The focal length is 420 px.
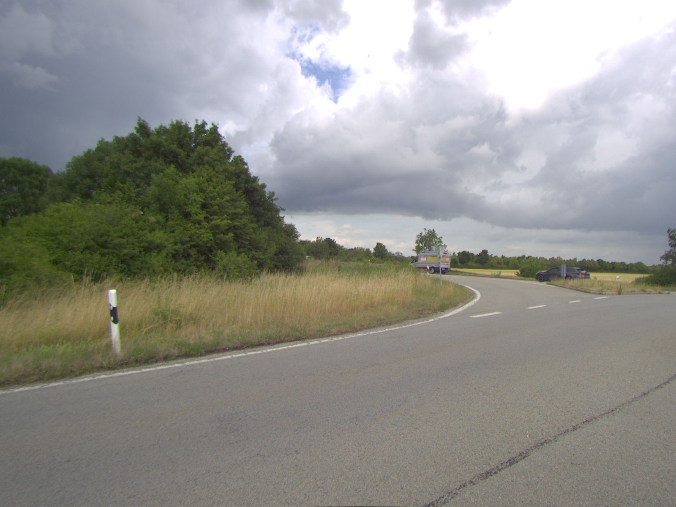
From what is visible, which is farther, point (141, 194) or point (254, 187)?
point (254, 187)

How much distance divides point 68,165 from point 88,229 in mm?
15311

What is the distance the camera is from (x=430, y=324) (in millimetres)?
9265

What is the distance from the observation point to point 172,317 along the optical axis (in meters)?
9.28

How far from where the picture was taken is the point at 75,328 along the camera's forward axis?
773cm

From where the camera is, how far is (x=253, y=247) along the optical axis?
25.6 meters

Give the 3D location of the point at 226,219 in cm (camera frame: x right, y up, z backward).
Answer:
(-586, 174, -2236)

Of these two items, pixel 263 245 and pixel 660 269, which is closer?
pixel 263 245

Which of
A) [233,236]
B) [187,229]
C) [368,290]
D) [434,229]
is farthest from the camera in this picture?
[434,229]

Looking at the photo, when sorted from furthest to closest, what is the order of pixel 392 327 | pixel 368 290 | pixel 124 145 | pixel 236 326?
1. pixel 124 145
2. pixel 368 290
3. pixel 392 327
4. pixel 236 326

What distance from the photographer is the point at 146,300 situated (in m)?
9.15

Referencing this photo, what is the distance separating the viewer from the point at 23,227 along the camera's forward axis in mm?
15988

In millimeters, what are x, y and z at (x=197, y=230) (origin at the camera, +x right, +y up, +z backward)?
(-7072, 1135, -21475)

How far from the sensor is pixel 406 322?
31.6 ft

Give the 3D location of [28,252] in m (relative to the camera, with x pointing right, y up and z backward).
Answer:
(-9.49, 0.04, -13.44)

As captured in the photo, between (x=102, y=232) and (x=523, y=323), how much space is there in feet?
54.5

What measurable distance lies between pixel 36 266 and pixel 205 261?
9418 millimetres

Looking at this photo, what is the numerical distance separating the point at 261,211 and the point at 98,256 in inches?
613

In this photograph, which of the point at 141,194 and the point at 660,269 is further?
the point at 660,269

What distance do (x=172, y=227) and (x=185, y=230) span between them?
27.1 inches

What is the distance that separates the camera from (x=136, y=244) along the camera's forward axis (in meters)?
18.4

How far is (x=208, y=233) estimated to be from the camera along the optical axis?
21.8 m

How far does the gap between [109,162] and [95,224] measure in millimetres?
10373
